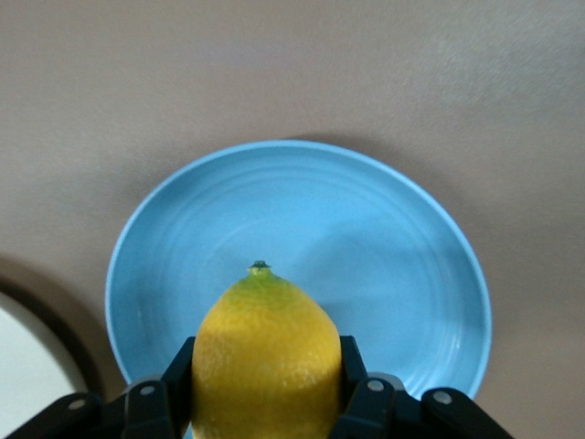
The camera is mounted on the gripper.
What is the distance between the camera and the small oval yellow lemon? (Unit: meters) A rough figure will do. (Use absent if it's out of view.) roughly 0.11 m
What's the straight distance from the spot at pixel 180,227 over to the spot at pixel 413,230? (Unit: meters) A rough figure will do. roughly 0.11 m
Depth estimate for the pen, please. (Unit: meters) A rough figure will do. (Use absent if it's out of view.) absent
